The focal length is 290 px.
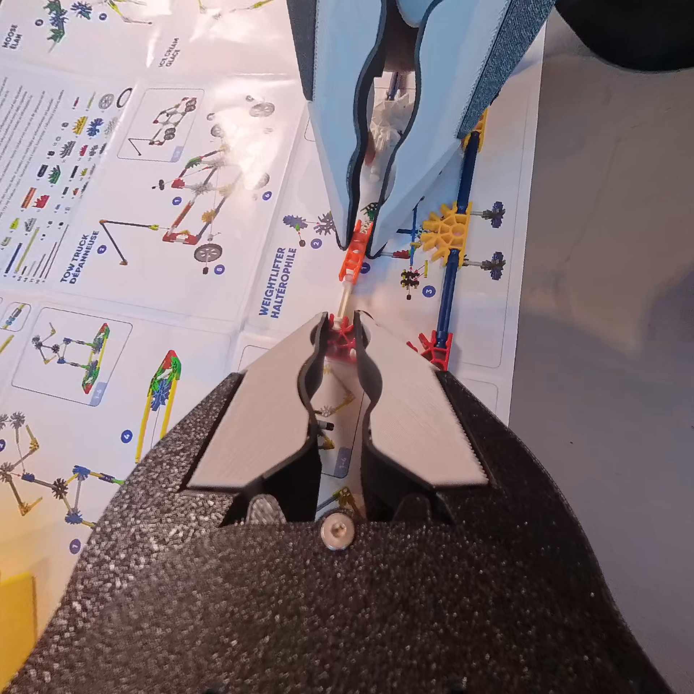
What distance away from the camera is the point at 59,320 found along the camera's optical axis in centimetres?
18.6

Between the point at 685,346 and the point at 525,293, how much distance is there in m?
0.070

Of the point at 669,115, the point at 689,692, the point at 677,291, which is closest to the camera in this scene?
the point at 689,692

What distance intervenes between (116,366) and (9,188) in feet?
0.599

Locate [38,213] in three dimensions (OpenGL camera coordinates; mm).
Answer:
(-224, 97, -212)

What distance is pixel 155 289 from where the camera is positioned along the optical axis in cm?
18.2

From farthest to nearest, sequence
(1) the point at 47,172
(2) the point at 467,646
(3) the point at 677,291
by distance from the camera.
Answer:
(1) the point at 47,172 > (3) the point at 677,291 > (2) the point at 467,646

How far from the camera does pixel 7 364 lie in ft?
0.600

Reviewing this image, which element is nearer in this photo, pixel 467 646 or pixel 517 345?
pixel 467 646

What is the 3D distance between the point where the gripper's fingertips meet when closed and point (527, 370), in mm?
91

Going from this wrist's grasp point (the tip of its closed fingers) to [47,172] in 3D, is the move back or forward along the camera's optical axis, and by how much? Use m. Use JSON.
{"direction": "forward", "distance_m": 0.068}

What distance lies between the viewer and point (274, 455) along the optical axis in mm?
69

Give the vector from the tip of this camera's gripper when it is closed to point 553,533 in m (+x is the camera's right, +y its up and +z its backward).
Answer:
(0.039, -0.050, 0.097)

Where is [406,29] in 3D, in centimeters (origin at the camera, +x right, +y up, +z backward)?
(2.8, 14.8, -13.6)

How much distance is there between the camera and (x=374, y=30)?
4.17 inches

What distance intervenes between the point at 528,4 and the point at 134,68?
0.955 feet

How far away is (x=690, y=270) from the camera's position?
13.9 cm

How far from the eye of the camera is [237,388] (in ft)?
0.293

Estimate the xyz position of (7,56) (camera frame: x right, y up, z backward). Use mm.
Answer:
(-284, 243, -243)

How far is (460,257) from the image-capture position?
0.502 ft

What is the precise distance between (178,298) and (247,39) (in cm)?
21.2

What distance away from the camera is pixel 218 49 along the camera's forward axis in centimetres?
22.5

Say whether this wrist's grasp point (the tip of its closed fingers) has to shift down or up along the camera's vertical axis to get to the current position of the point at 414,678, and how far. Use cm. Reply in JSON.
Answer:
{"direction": "down", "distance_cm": 5.7}

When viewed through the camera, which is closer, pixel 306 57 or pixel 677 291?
pixel 306 57

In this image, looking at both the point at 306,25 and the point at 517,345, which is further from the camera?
the point at 517,345

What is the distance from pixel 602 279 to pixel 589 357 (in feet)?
0.134

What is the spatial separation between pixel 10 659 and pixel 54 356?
0.472 ft
